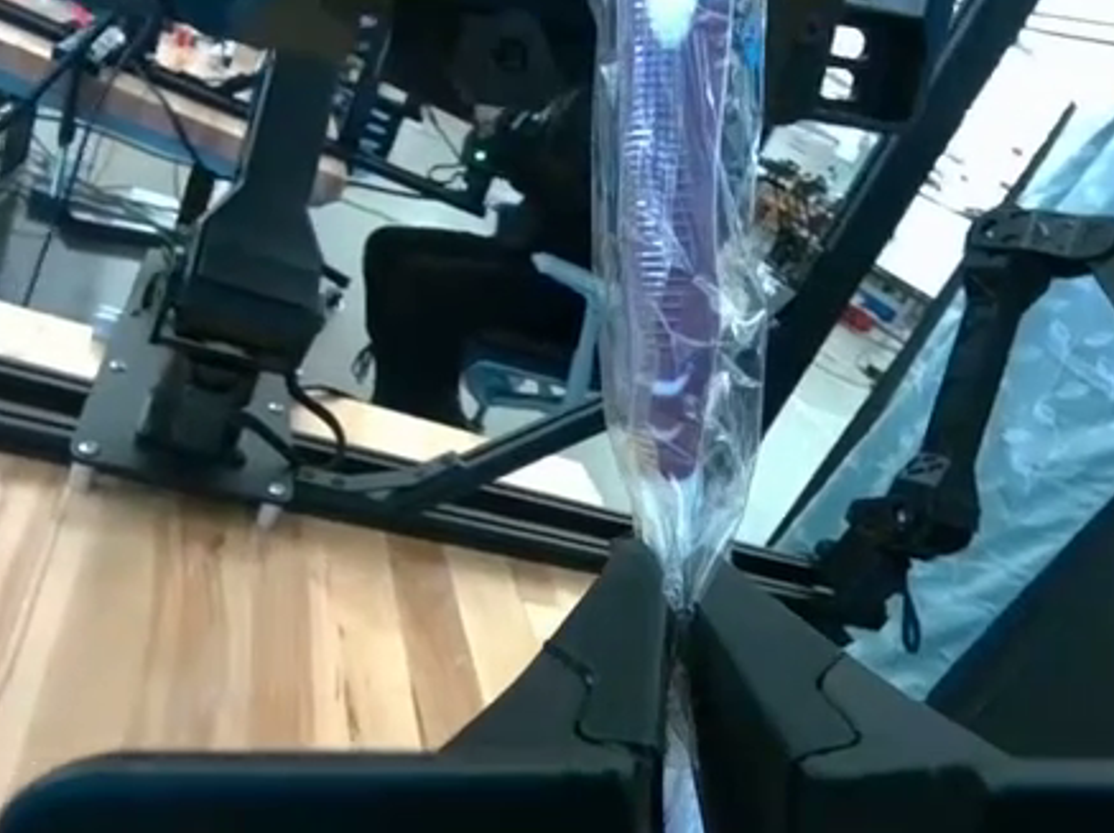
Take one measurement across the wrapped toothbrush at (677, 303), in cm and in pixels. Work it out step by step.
Real span ≈ 1.8 cm
Opposite edges: (607, 303), (763, 303)
Span in the image = 763 - 607 = 156 px
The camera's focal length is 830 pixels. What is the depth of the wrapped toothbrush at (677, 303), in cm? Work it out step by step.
Distance = focal length × real span / span in the image = 830 × 1.8 / 156 = 9.6 cm
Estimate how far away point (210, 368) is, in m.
0.492
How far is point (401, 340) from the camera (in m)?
2.082
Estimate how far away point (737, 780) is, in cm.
7.1
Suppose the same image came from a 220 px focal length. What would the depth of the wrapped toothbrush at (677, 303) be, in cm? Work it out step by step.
Distance = focal length × real span / span in the image = 220 × 1.8 / 156 = 2.5 cm
